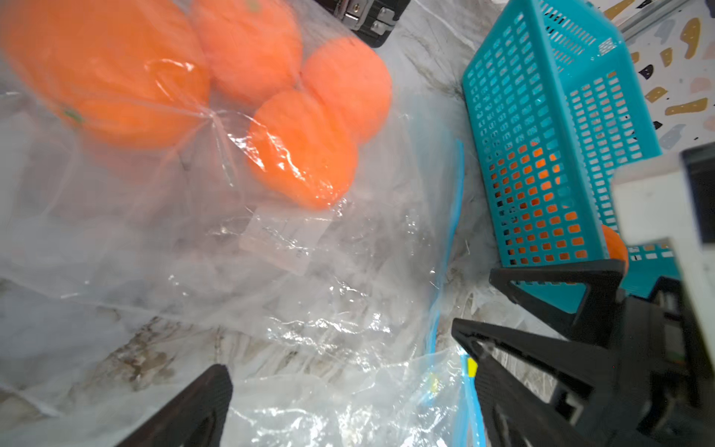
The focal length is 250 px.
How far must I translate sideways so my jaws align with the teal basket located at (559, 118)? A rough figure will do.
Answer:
I'd say 7 inches right.
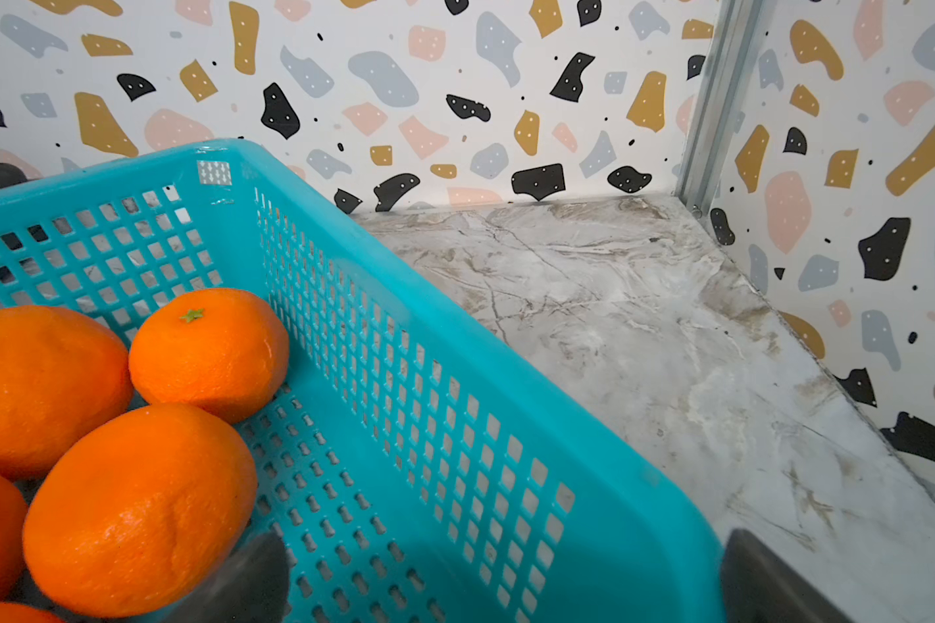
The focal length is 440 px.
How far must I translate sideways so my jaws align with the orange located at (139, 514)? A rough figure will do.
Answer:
I'd say 5 inches left.
